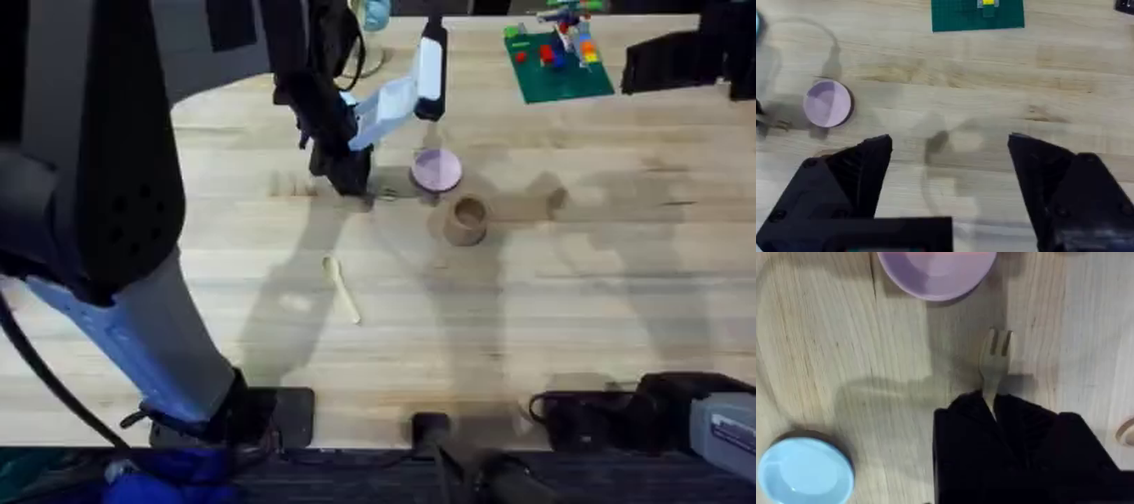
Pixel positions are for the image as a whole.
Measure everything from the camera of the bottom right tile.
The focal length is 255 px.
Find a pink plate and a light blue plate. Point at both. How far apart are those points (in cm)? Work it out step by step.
Pink plate: at (936, 273), depth: about 17.4 cm
Light blue plate: at (805, 470), depth: about 22.2 cm
Offset across the image: about 18.9 cm
Depth offset = 22.2 - 17.4 = 4.8 cm
Total distance = sqrt(offset across the image^2 + depth offset^2) = sqrt(18.9^2 + 4.8^2) = 19.5 cm
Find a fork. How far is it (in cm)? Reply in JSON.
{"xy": [995, 364], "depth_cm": 19.9}
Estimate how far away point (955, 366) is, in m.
0.200
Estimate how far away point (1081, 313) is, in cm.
19.0
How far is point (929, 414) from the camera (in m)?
0.213
